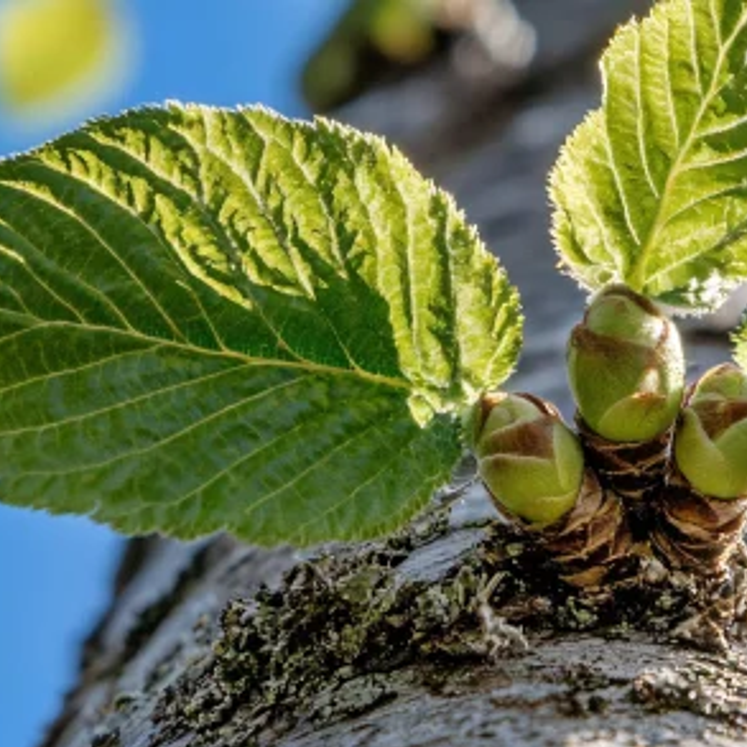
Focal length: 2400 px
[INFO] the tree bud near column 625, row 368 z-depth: 15.4cm.
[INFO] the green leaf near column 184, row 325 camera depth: 15.8cm.
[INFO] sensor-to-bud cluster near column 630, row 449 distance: 15.9cm.
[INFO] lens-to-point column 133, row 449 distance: 15.7cm.
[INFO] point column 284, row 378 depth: 16.0cm.
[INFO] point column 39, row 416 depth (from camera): 15.6cm.
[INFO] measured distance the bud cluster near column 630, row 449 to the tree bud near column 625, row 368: 0.7cm.
